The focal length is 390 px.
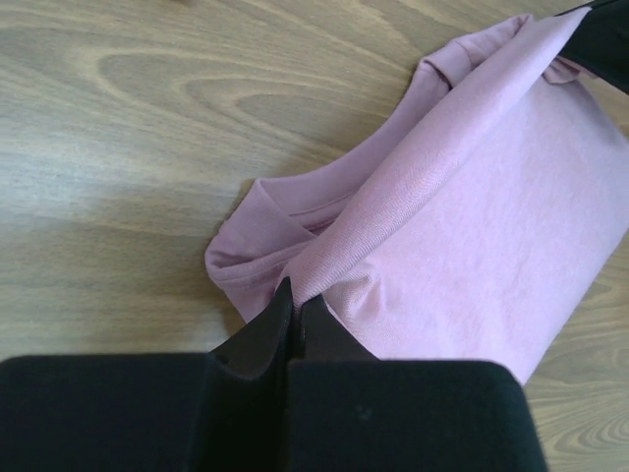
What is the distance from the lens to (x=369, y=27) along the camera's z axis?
212 millimetres

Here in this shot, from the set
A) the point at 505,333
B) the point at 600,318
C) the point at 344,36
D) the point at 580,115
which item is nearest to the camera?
the point at 344,36

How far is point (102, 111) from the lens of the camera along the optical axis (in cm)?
15.5

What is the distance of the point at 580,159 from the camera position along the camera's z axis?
0.262 m

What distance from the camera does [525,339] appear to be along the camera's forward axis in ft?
0.796

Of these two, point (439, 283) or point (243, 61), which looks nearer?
point (243, 61)

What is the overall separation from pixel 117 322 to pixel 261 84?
4.98 inches

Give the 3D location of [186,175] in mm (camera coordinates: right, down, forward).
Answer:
(-58, -29, 171)

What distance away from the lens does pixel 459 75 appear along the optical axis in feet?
0.763

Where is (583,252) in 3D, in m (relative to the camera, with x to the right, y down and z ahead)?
(0.186, 0.008, 0.266)

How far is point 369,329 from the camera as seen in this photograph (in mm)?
185

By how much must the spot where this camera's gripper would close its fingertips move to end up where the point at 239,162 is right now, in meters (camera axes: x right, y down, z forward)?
(-0.030, -0.056, 0.033)

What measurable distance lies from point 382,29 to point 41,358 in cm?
23.2

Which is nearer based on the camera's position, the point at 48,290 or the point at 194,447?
the point at 194,447

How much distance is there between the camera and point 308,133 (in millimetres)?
198

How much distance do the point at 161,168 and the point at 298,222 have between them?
0.065m

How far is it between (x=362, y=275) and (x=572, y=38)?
18.9 centimetres

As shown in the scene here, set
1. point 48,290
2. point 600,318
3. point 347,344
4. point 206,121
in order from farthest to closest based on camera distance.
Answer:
point 600,318 > point 206,121 > point 48,290 > point 347,344

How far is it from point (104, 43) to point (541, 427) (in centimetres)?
38.7

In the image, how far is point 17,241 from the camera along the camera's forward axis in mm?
144

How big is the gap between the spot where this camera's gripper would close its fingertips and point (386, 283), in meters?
0.060

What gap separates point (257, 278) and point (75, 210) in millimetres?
78

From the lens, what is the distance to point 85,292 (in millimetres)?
155

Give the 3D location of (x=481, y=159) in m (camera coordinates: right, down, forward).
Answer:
(0.097, -0.048, 0.226)

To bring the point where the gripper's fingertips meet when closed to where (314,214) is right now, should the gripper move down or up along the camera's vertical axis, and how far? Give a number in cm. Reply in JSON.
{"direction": "up", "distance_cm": 3.2}

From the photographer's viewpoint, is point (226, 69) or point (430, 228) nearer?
point (226, 69)

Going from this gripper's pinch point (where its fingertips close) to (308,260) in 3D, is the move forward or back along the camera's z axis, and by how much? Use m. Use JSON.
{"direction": "back", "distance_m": 0.020}
